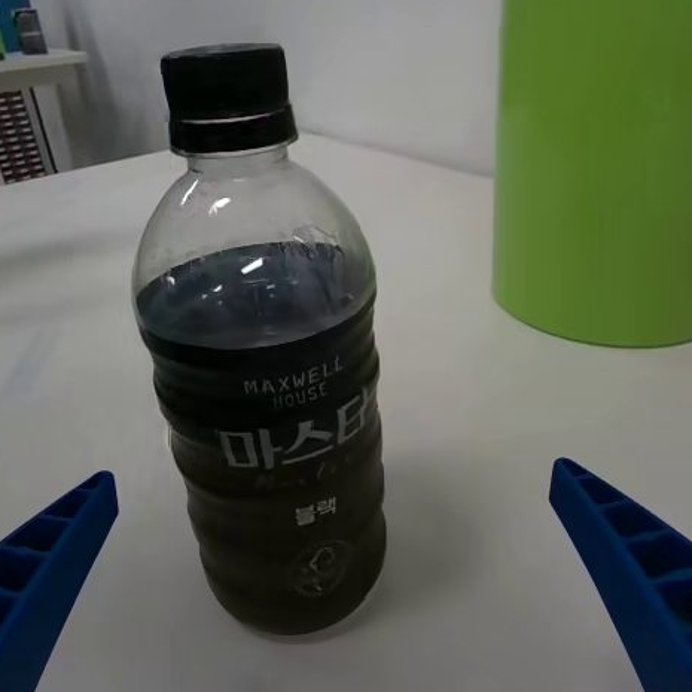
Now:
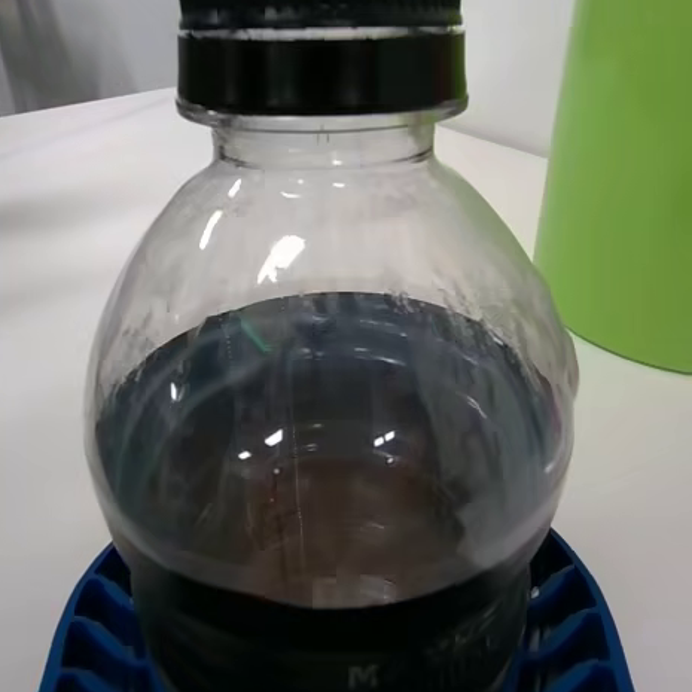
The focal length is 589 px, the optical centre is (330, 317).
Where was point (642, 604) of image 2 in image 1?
[531, 493]
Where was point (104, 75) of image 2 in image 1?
[150, 133]
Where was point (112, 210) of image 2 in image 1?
hidden
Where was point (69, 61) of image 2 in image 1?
[121, 125]
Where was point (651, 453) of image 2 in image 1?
[563, 400]
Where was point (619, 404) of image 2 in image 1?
[546, 368]
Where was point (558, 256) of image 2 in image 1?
[505, 258]
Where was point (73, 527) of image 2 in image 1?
[118, 450]
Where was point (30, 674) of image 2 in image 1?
hidden
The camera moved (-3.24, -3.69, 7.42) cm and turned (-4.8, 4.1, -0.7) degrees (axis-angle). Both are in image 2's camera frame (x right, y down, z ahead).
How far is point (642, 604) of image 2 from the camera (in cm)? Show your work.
Match in image 1: (531, 493)
Lens distortion: small
With the camera's turn undone = (531, 493) rotated by (4.8, -4.1, 0.7) degrees = (480, 439)
Disparity in y = 439 − 604 = -165 px
Pixels from centre = 439 − 317 = 122 px
Depth = (focal length × move down − pixels from centre × move ahead) ÷ disparity = (589 × (-3.69) − 122 × 7.42) ÷ (-165) = (-2173.41 − 905.24) ÷ (-165) = -3078.65 ÷ (-165) = 18.7 cm
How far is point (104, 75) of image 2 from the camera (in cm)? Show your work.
Match in image 1: (150, 133)
Lens distortion: small
With the camera's turn undone = (150, 133) rotated by (4.8, -4.1, 0.7) degrees = (99, 69)
Disparity in y = 69 − 75 = -6 px, too small to triangulate
Depth by eye ≈ 136.4 cm
